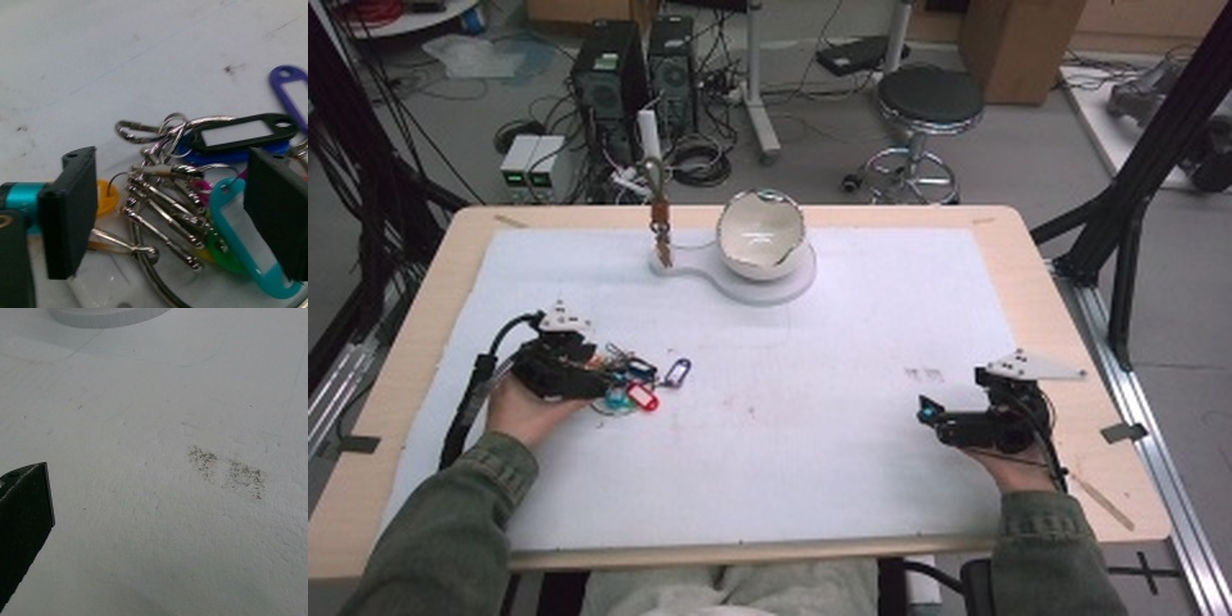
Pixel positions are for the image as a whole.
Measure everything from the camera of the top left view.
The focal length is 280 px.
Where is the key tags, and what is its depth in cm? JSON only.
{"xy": [242, 134], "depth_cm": 12.3}
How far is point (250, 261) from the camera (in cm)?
10.1
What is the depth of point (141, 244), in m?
0.111
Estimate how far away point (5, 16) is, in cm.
17.4
